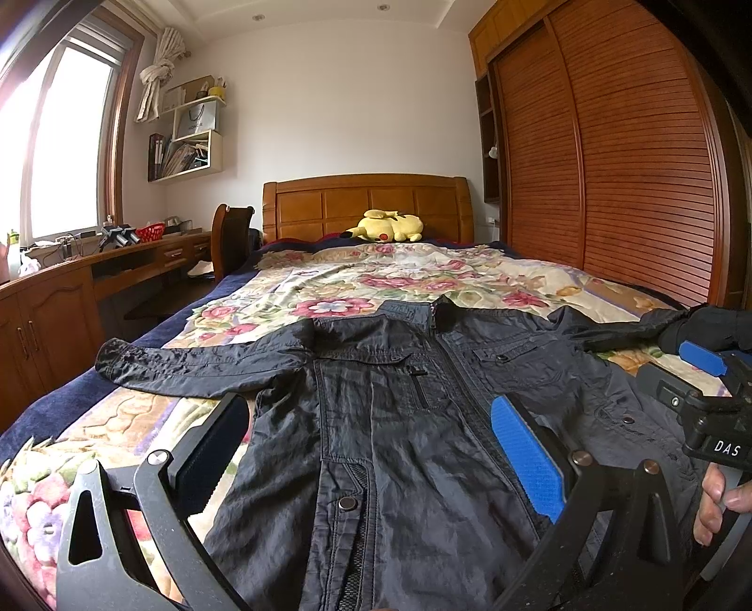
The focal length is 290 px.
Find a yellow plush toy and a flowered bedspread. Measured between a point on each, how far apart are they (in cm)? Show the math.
Yellow plush toy: at (379, 225), depth ≈ 163.1 cm
Flowered bedspread: at (513, 287), depth ≈ 82.7 cm
Offset across the image ≈ 57.8 cm
Depth offset = 163.1 − 82.7 = 80.4 cm
Total distance = √(offset across the image² + depth offset²) = √(57.8² + 80.4²) = 99.0 cm
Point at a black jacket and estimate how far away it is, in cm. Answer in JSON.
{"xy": [377, 490], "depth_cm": 20.5}
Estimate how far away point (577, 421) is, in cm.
24.6
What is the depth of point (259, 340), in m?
0.469
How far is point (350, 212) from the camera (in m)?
1.796
